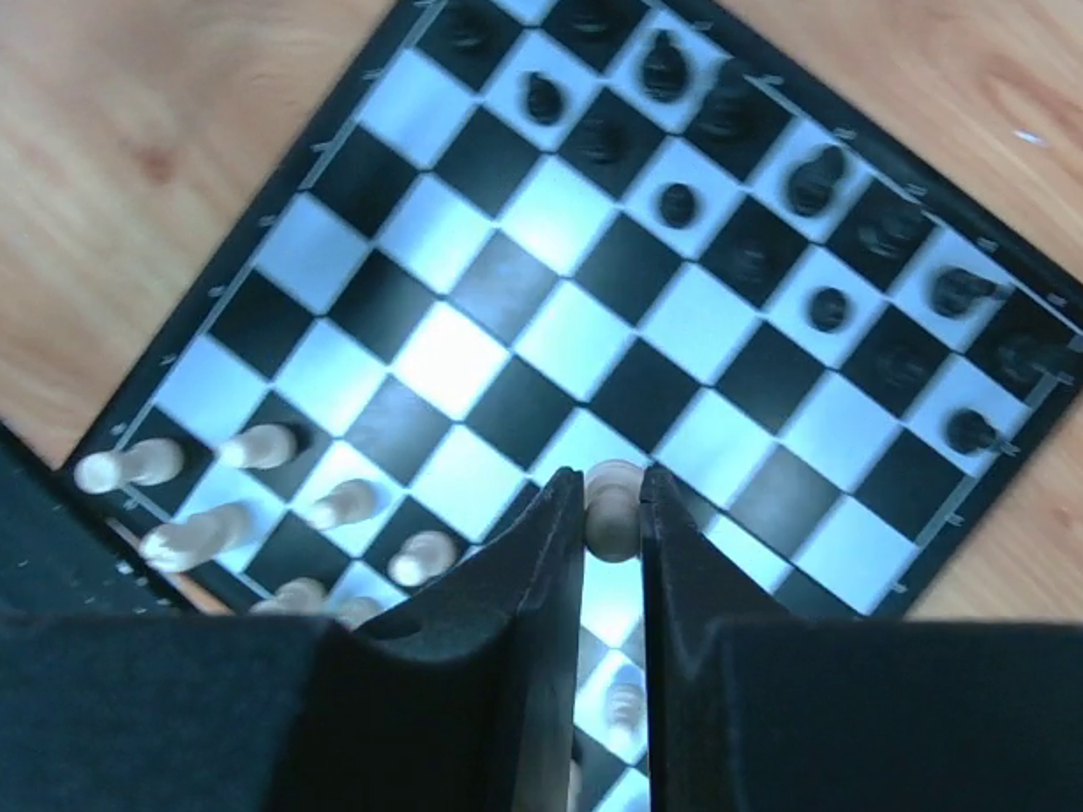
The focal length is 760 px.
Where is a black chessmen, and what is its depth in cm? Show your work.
Location: (665, 67)
Opposite edges: (664, 30), (664, 101)
Apparent size = 101 - 30 = 71 px
Actual size: about 2.5 cm
Depth = focal length * actual size / apparent size = 760 * 2.5 / 71 = 26.8 cm
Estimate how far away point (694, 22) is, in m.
0.264
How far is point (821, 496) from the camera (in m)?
0.270
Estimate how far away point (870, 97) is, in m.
0.279
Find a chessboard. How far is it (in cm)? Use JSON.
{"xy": [588, 253], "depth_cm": 26.8}
